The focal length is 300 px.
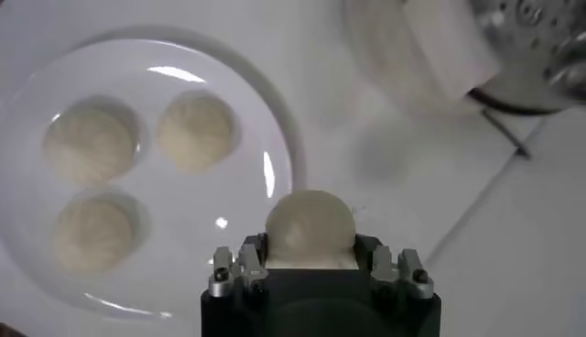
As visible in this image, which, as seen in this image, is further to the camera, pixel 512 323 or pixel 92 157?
pixel 512 323

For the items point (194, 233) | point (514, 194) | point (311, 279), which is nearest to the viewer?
point (311, 279)

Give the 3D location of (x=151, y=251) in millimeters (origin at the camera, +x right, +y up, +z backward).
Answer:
(-176, -96, -367)

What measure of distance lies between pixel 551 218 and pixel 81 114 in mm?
677

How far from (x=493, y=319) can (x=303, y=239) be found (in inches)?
18.33

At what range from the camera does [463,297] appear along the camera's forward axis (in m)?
0.479

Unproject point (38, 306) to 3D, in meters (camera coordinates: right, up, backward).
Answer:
(-0.295, -0.154, -0.345)

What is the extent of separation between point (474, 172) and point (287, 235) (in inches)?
14.43

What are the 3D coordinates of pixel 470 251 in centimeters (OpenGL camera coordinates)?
(26.9, -12.3, -46.7)

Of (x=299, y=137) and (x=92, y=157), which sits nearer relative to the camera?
(x=92, y=157)

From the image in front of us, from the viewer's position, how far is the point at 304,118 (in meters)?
0.393

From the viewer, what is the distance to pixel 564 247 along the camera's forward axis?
0.509 metres

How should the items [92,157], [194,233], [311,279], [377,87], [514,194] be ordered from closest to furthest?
[311,279]
[92,157]
[194,233]
[377,87]
[514,194]

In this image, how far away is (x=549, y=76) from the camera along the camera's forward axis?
0.708 feet

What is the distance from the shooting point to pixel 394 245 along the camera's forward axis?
17.65 inches

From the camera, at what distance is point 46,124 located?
0.319 metres

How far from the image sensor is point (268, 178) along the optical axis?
1.237 feet

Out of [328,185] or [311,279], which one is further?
[328,185]

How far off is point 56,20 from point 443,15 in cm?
37.5

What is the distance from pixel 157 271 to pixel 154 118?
0.608 feet

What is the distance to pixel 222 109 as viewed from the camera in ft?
1.164

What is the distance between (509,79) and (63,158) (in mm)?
399

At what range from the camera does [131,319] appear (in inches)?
14.63
